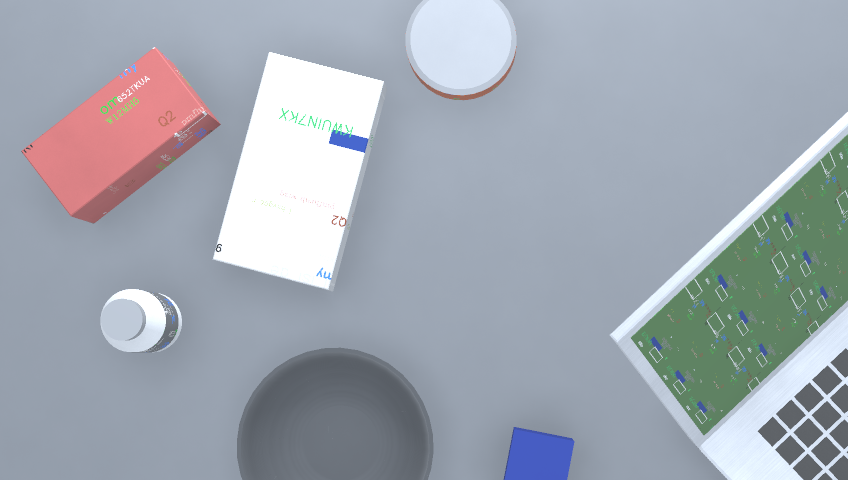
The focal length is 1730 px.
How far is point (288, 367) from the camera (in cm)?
129.9
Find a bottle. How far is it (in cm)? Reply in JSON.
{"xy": [140, 321], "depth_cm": 123.9}
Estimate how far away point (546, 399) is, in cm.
133.4
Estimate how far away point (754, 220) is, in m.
1.150
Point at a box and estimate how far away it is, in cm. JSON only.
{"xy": [121, 137], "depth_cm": 128.5}
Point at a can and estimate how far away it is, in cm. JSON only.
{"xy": [461, 46], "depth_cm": 132.0}
